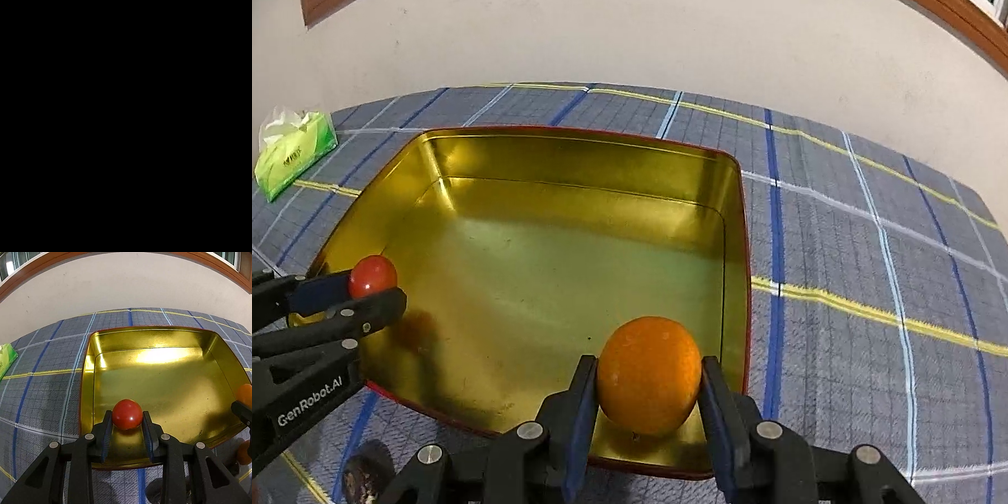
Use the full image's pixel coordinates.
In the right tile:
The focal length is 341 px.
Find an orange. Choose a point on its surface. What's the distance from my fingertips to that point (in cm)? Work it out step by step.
Where the fingertips would meet: pixel (651, 373), depth ≈ 12.9 cm
Orange: pixel (648, 375), depth ≈ 9.9 cm
Forward = object depth - fingertip depth = 9.9 - 12.9 = -3.0 cm
Right of the fingertips ≈ -0.1 cm
Down from the fingertips ≈ -0.8 cm
Total distance = √(forward² + right² + down²) = √((-3.0)² + (-0.1)² + (-0.8)²) = 3.1 cm
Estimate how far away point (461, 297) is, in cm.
17.8
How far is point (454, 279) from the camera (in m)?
0.18
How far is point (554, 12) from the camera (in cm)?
37.3
